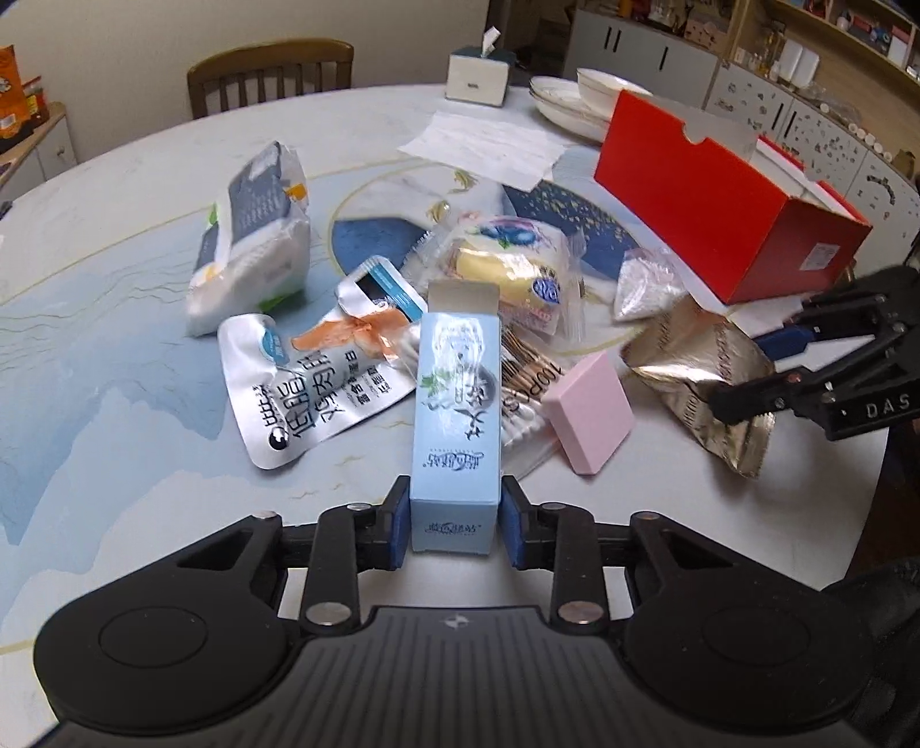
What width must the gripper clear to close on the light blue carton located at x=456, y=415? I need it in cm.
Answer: Around 3 centimeters across.
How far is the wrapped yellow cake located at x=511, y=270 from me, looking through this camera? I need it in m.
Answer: Maybe 0.21 meters.
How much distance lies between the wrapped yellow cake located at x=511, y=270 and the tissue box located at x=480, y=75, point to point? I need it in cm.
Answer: Roughly 47 centimeters in a straight line.
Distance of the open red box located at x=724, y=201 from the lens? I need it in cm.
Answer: About 27 centimeters from the camera.
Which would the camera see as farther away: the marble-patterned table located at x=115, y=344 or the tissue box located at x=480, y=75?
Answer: Farther: the tissue box
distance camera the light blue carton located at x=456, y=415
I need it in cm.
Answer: Looks like 14 centimeters.
